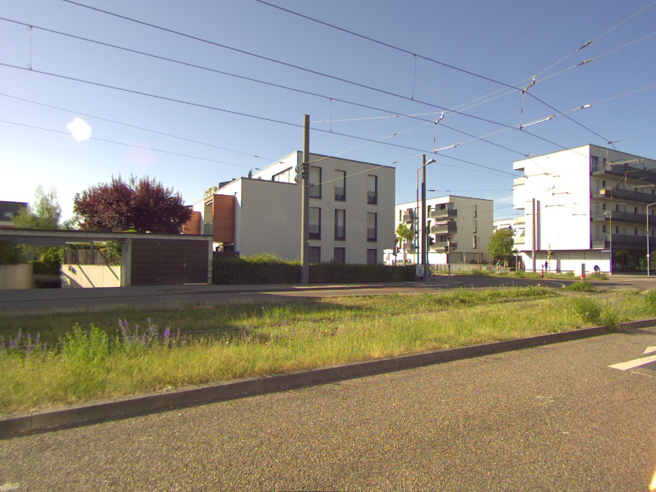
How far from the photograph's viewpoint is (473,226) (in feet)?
261

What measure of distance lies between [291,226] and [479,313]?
2041cm

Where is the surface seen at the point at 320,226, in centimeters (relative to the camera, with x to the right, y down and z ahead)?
(-58, -137, 3021)

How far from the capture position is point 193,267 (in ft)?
70.1

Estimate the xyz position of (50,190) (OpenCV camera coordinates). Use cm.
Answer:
(-3614, -693, 5125)

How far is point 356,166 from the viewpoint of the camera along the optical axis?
106ft

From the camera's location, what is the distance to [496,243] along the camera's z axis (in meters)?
69.6

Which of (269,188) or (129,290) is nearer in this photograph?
(129,290)

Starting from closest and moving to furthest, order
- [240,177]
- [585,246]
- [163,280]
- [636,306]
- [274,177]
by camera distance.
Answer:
1. [636,306]
2. [163,280]
3. [240,177]
4. [274,177]
5. [585,246]

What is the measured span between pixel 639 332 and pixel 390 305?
5.92m

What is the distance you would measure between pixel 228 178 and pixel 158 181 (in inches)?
256

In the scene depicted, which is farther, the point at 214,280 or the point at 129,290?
the point at 214,280

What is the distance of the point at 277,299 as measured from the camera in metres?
13.4

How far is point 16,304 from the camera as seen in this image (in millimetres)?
11476

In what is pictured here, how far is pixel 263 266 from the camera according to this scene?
23288 millimetres

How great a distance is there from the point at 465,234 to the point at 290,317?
7373 cm

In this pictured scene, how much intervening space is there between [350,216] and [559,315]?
2381cm

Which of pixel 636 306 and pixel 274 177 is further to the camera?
pixel 274 177

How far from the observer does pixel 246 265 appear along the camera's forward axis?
74.6 ft

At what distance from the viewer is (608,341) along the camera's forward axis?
23.1ft

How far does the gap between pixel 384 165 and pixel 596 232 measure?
3812 centimetres

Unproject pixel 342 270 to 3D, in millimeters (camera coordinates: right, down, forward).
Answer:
(934, 1571, 26722)

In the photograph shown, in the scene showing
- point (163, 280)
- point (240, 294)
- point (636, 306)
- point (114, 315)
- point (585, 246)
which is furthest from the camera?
point (585, 246)
